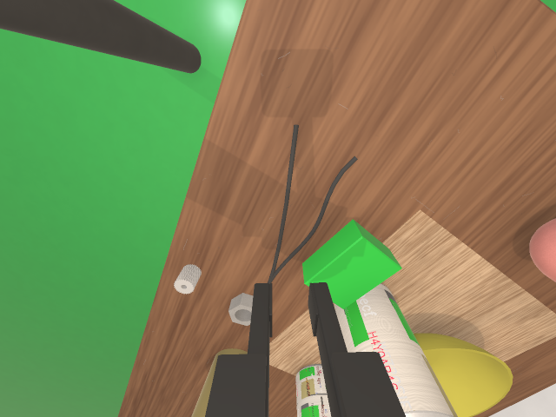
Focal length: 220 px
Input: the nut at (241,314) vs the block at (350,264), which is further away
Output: The nut
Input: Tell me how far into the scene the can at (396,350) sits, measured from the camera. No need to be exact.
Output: Roughly 0.18 metres
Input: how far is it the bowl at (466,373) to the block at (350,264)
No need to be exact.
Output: Roughly 0.26 metres
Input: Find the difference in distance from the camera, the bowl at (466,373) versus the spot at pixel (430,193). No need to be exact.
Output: Roughly 0.09 metres
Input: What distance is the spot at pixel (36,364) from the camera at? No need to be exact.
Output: Roughly 1.67 metres
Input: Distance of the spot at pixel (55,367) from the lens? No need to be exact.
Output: Roughly 1.69 metres
